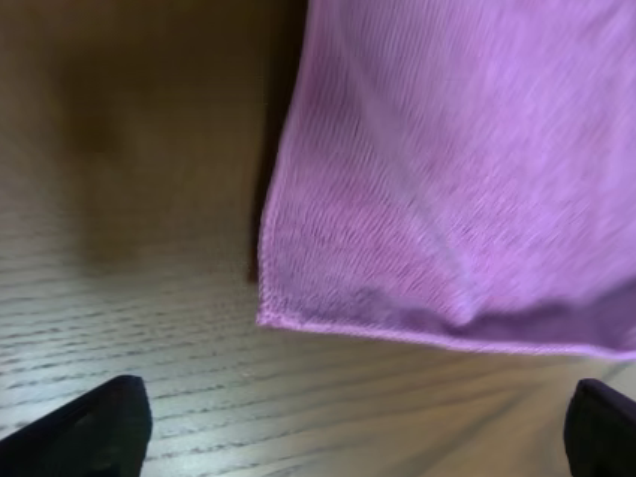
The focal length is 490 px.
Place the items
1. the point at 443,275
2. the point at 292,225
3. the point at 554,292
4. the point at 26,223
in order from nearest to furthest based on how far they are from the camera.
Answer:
the point at 26,223
the point at 292,225
the point at 443,275
the point at 554,292

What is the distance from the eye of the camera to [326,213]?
18.2cm

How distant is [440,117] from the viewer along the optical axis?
190 millimetres

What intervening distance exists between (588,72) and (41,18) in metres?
0.21

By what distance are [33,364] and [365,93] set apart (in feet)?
0.47

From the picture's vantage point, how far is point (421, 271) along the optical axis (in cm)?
19.8

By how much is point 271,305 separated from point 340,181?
5.2 centimetres

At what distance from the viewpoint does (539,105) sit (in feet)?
0.67

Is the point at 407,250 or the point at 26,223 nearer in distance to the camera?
the point at 26,223

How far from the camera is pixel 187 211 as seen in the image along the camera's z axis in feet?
0.54

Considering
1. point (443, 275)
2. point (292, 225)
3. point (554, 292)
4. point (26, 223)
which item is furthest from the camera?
point (554, 292)

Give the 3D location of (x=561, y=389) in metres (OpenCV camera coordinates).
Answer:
(0.123, 0.076, 0.236)

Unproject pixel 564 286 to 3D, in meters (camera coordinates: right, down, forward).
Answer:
(0.119, 0.023, 0.225)

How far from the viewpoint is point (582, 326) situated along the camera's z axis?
21.6 cm

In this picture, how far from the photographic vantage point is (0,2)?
141mm

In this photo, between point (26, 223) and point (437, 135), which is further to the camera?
point (437, 135)

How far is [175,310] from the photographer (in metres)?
0.17

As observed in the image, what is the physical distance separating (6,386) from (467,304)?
16.9 centimetres

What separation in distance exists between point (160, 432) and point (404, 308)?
3.99 inches

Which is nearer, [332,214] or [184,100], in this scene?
[184,100]

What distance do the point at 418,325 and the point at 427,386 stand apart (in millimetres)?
31

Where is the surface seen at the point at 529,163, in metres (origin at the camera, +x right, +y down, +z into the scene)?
(0.093, -0.033, 0.208)

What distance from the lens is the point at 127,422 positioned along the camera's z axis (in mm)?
91
